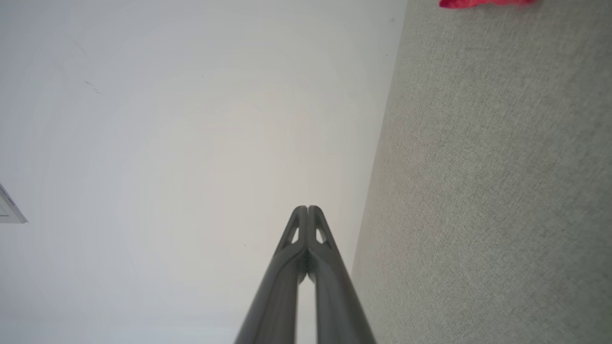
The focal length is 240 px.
Prompt: Of the two, the spot at (569, 192) and the spot at (103, 236), which is closest to the camera?
Response: spot at (569, 192)

Prompt: Range to the spot at (137, 163)? Use mm. Number only.
Response: 588

Prompt: Say the depth of the spot at (388, 16). Use mm. Number only.
Response: 487

Prompt: What's the distance between the spot at (158, 263) and the spot at (137, 163)? Use mm. Number only.
Response: 319

Prompt: Taking depth into account, what's the distance between the spot at (569, 192) and the spot at (388, 16)? Use mm. Number only.
Response: 531

Prompt: Along the viewing direction, how far away is the spot at (93, 69)? Use mm. Number only.
Response: 494

